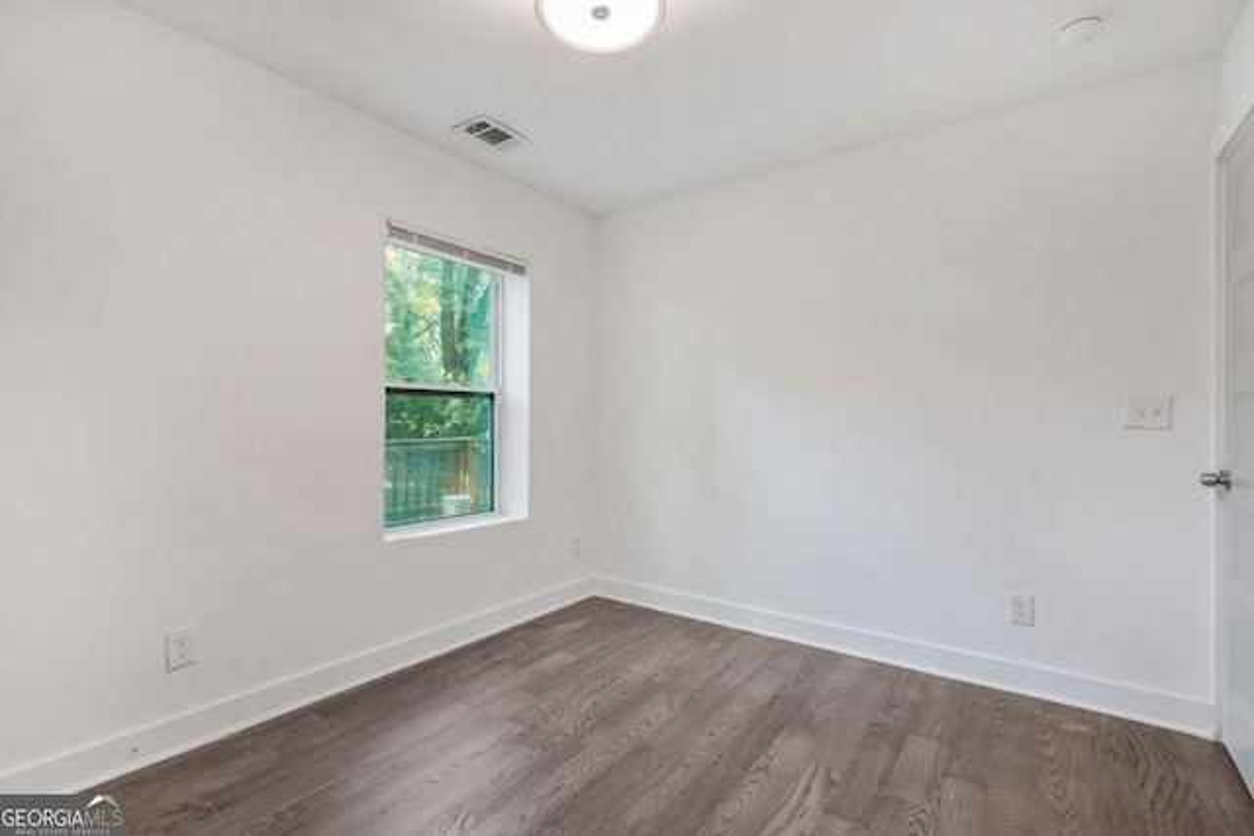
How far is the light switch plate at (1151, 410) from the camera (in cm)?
218.2
